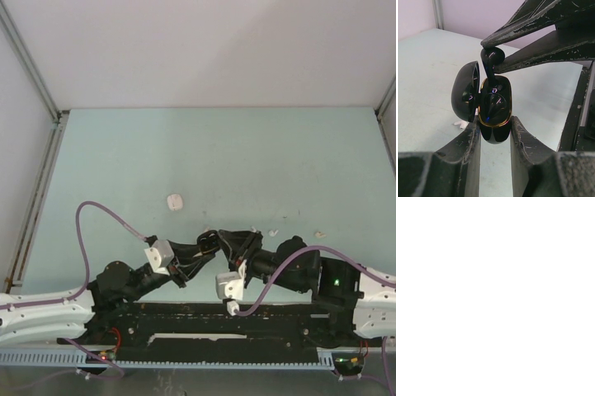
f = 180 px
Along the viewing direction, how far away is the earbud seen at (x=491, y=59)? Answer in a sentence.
Along the camera's viewing axis, the earbud seen at (x=491, y=59) is 131 millimeters out.
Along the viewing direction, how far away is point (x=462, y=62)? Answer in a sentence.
Along the camera's viewing axis, point (x=462, y=62) is 633 millimeters out.
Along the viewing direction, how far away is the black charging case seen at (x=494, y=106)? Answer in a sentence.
Along the camera's viewing axis, the black charging case seen at (x=494, y=106) is 117 millimeters out.
